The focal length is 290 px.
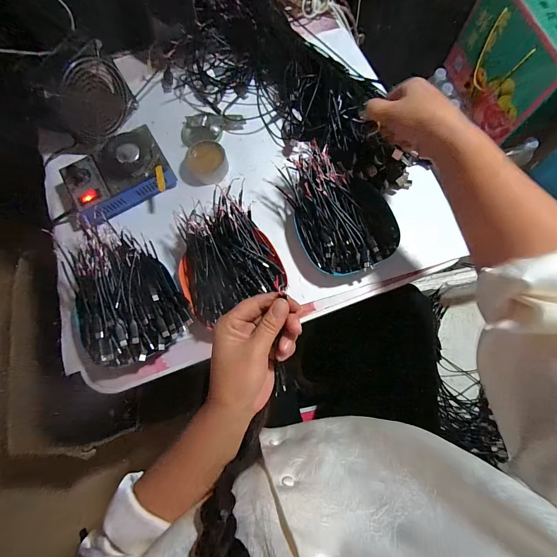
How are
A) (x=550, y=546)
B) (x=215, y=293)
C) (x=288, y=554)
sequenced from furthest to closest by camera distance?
(x=215, y=293), (x=288, y=554), (x=550, y=546)

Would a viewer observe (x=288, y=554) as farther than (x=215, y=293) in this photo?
No

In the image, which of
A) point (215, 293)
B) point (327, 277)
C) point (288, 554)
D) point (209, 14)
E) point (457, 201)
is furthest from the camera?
point (209, 14)

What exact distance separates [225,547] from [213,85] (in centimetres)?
61.7

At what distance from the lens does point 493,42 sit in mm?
696

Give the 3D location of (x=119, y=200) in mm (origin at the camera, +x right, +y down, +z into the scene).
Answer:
(-234, -115, 442)

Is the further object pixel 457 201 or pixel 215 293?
pixel 215 293

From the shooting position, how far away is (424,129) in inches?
12.12

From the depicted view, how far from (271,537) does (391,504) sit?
98mm

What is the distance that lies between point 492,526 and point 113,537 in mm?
307

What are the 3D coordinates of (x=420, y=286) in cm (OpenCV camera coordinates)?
(32.0, 1.7, 65.2)

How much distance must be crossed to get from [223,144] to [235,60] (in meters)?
0.171

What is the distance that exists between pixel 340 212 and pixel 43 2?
552 millimetres

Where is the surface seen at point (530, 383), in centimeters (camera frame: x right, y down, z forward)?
(21.9, 9.0, 24.8)

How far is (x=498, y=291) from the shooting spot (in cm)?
26.8

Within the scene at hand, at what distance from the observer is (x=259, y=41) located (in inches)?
20.99

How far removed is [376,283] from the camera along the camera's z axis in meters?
0.426

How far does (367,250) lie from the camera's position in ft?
1.300

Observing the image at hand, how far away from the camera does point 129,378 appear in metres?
0.407

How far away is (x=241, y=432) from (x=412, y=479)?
0.159 m

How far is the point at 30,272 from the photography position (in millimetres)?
733

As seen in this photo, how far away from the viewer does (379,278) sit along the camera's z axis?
0.428 metres
